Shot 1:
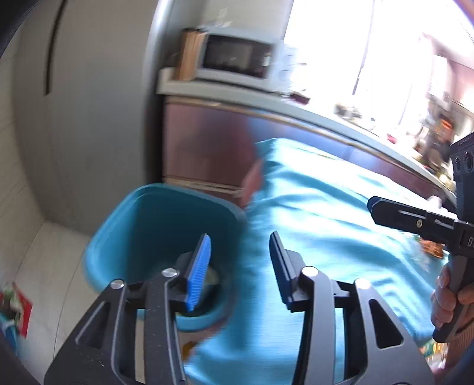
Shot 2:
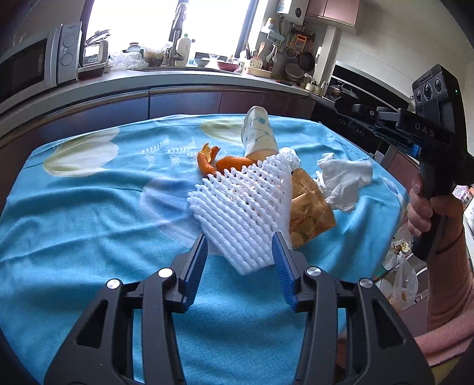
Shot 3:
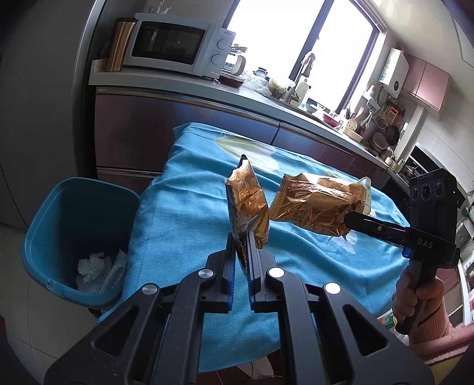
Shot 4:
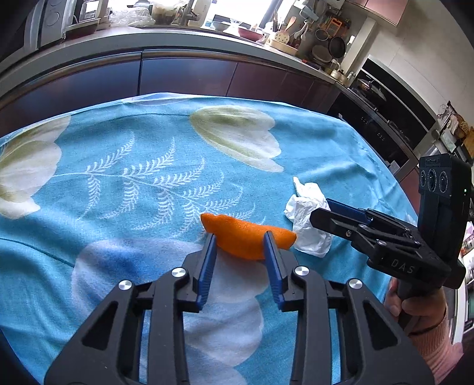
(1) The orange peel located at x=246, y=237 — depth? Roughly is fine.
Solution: Roughly 13 cm.
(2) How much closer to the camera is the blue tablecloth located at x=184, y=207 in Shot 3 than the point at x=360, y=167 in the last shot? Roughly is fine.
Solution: 11 cm.
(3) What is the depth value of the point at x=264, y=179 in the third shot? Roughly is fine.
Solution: Roughly 33 cm.
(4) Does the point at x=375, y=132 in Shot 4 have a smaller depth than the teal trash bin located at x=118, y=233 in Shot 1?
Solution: No.
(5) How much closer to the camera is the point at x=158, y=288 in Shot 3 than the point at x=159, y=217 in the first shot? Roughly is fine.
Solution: 22 cm.
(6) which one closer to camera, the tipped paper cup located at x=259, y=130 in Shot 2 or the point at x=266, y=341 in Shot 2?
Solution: The point at x=266, y=341 in Shot 2.
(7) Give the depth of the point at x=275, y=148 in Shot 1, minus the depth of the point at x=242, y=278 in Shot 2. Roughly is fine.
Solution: 22 cm.
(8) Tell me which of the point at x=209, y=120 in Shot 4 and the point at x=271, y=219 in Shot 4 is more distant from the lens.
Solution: The point at x=209, y=120 in Shot 4.
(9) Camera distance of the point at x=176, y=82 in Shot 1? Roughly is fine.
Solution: Roughly 47 cm.
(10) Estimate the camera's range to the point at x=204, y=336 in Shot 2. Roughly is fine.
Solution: Roughly 10 cm.
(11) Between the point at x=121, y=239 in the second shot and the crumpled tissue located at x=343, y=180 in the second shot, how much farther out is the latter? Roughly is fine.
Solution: Roughly 4 cm.
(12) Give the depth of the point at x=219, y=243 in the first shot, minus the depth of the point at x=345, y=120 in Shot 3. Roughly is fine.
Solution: -118 cm.
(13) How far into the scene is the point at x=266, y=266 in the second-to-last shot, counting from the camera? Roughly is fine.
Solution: Roughly 9 cm.
